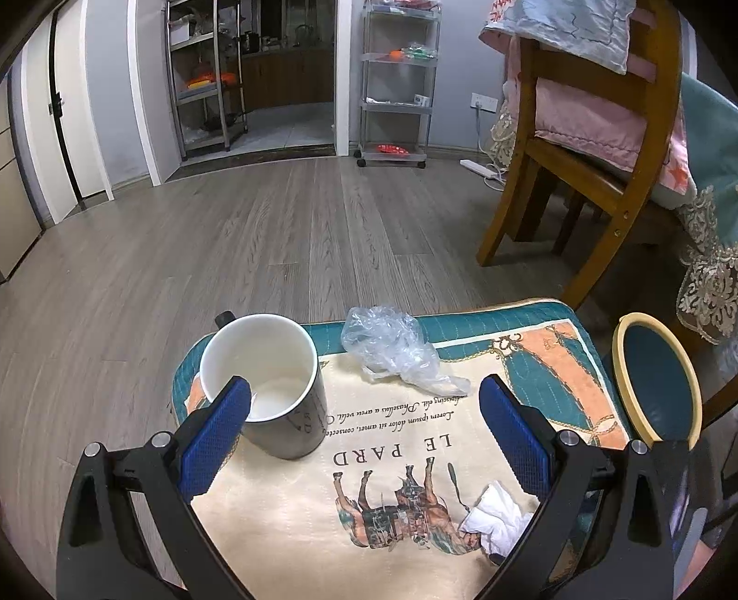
- distance camera the spot at pixel (x=386, y=388)
- 0.277 metres
- depth of the spot at pixel (x=233, y=200)
- 1.037 metres
- For this image, is the spot at pixel (x=279, y=203) less than 0.4 metres away from the camera?
- no
- distance the spot at pixel (x=300, y=463) and the spot at pixel (x=261, y=461)
- 0.036 metres
- Roughly how far is the spot at pixel (x=346, y=198) from the spot at pixel (x=279, y=203) in the actual scene?
- 0.260 metres
- How far into the scene is the spot at pixel (x=261, y=461), counting from the camera?
- 0.215 metres
- How far does the spot at pixel (x=346, y=198) lie from the point of view of this shot?
- 1.039 metres
- Give me the depth of the spot at pixel (x=231, y=398).
- 0.089 metres
